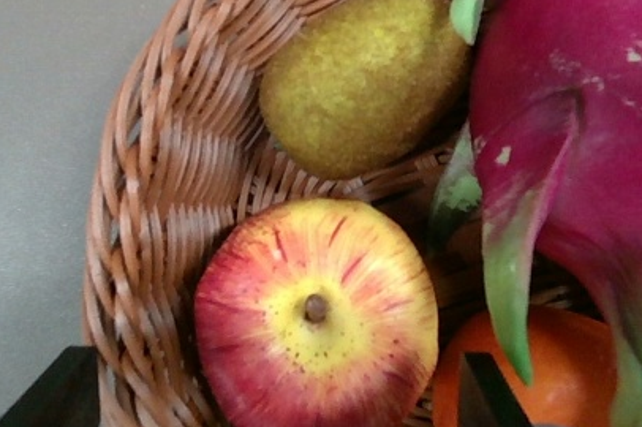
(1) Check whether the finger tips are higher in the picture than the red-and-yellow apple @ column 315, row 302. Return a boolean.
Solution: false
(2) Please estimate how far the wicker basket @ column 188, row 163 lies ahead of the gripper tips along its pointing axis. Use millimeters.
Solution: 25 millimeters
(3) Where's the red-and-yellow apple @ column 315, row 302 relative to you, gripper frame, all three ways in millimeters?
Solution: 10 millimeters to the right; 24 millimeters up; 3 millimeters back
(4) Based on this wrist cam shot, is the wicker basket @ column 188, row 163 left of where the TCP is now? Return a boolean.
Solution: true
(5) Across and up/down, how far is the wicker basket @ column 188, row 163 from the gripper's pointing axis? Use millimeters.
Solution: 28 millimeters to the left; 58 millimeters up
